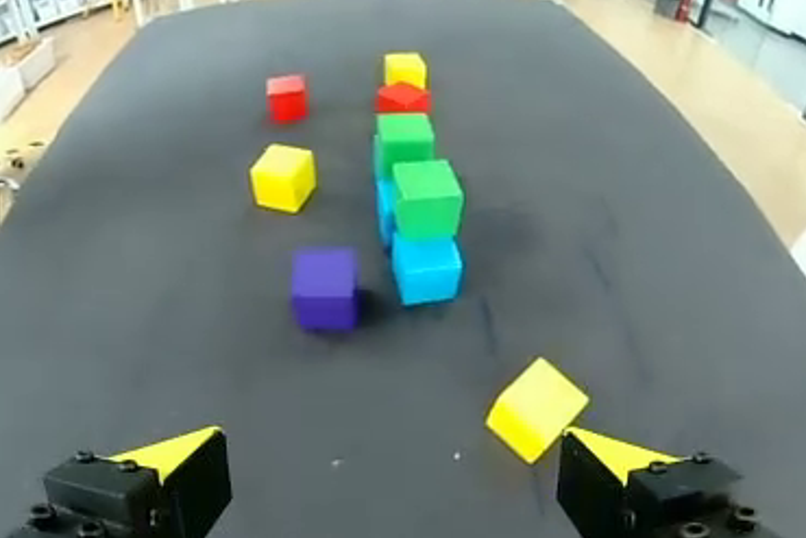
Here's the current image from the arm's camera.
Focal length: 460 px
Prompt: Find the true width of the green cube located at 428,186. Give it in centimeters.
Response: 3.2

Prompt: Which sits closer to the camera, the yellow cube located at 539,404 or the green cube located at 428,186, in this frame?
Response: yellow cube

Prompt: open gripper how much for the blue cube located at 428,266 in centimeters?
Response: 3.6

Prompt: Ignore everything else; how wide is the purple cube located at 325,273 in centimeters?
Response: 3.1

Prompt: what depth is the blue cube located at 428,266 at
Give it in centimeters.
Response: 23.2

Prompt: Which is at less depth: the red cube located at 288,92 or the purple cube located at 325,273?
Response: purple cube

